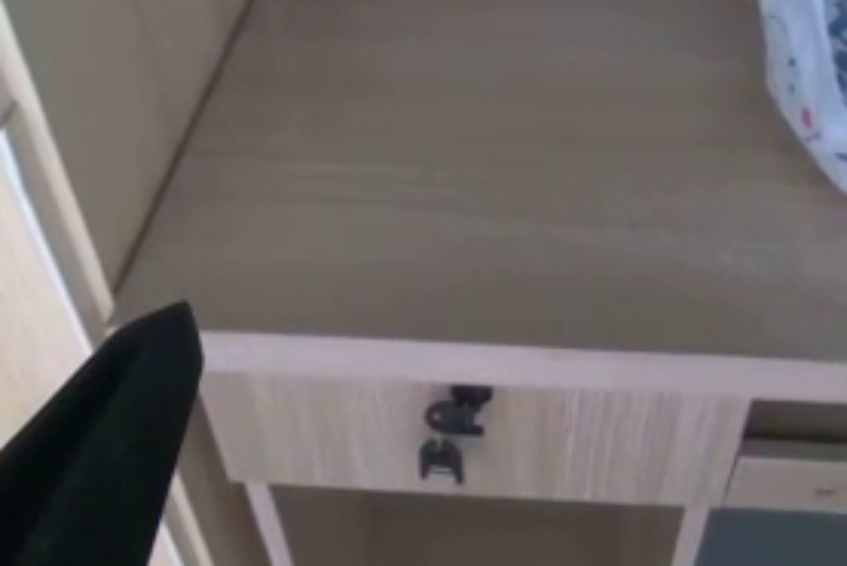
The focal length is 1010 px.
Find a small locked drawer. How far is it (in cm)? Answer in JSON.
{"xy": [319, 432], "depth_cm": 56.8}
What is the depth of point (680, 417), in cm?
54.9
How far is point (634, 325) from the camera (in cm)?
49.6
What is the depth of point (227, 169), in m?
0.559
